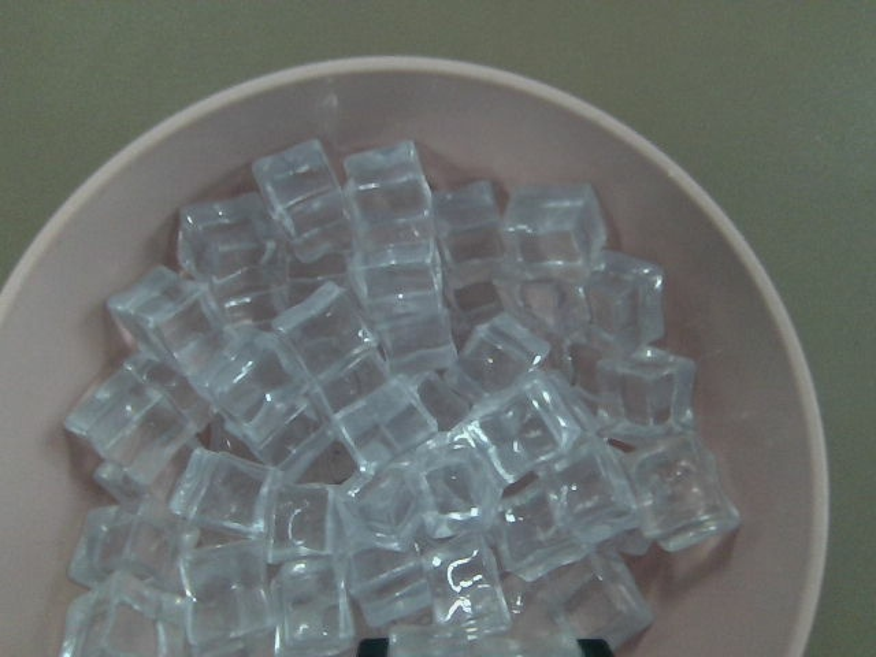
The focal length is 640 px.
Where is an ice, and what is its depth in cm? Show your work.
Pixel: (315, 615)
Opposite edges: (277, 608), (348, 604)
Span in pixels = √((348 − 277)² + (608 − 604)²) = 71 px
Real span ≈ 2.0 cm
Depth = focal length × real span / span in pixels = 640 × 2.0 / 71 = 18.0 cm
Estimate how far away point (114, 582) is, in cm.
16.6
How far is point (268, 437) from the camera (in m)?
0.187
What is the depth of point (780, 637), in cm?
14.6
